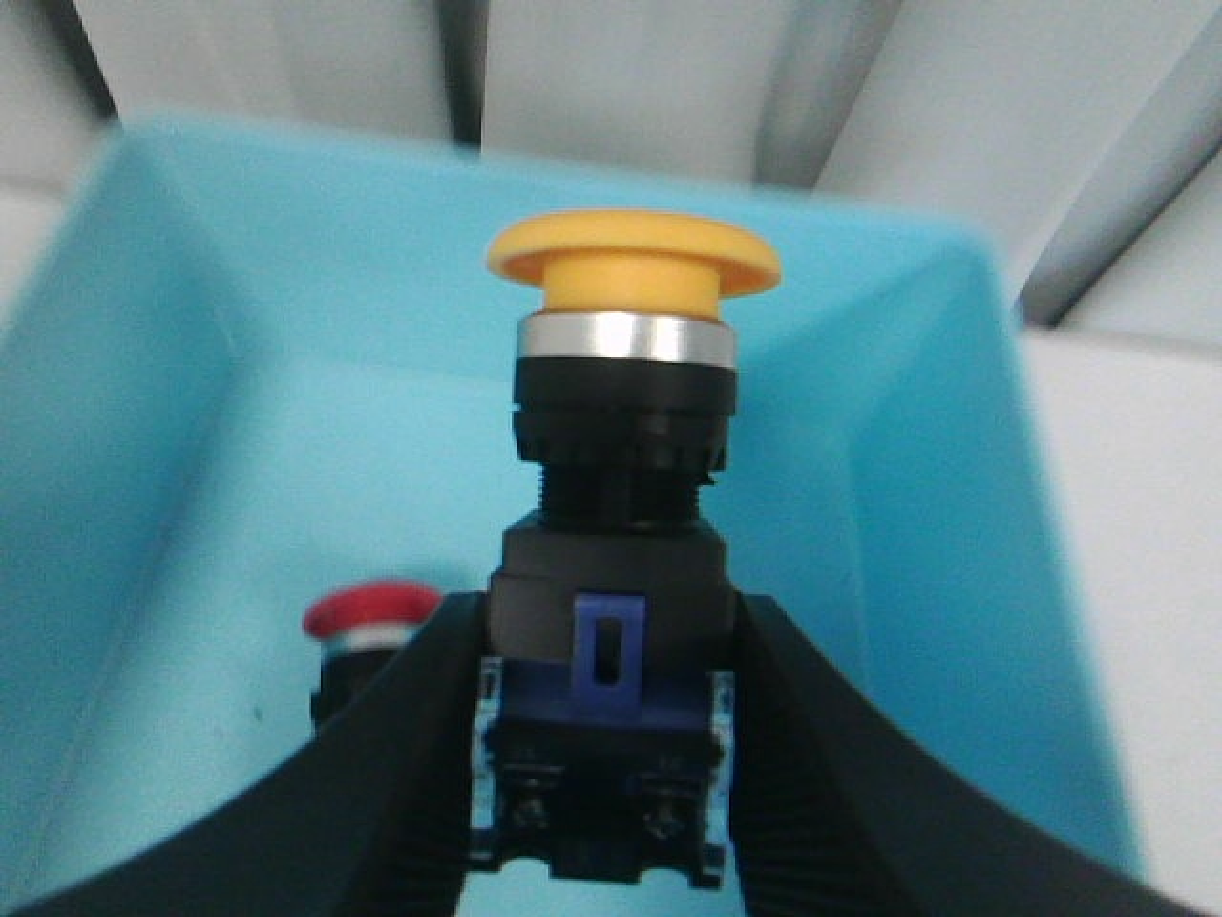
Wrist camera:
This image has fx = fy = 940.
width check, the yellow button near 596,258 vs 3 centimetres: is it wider no
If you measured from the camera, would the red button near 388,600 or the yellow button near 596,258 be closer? the yellow button
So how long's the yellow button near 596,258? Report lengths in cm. about 3.7 centimetres
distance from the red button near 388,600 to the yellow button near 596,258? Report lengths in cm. about 15.9 centimetres
